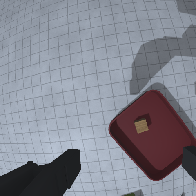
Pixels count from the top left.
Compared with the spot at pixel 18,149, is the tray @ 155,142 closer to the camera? yep
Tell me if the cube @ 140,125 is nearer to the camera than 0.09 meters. nope
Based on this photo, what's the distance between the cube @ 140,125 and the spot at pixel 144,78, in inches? about 3.3 inches
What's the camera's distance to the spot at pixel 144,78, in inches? about 9.7 inches
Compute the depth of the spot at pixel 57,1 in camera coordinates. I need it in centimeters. about 28.0 centimeters
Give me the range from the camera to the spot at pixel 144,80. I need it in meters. about 0.247 meters
